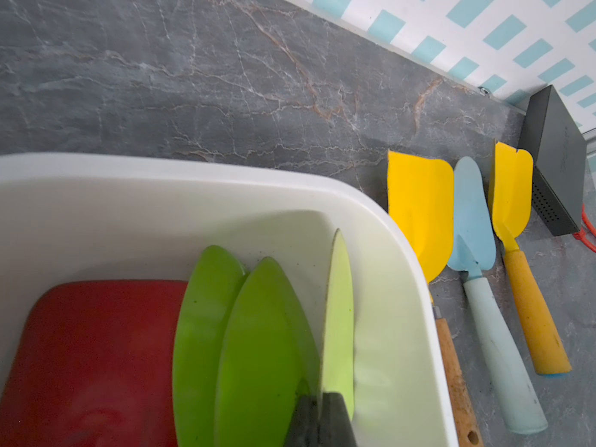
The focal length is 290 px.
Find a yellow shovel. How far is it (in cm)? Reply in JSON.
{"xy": [511, 181], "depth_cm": 28.3}
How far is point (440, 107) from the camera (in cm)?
27.6
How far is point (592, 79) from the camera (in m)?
0.381
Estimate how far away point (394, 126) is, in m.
0.235
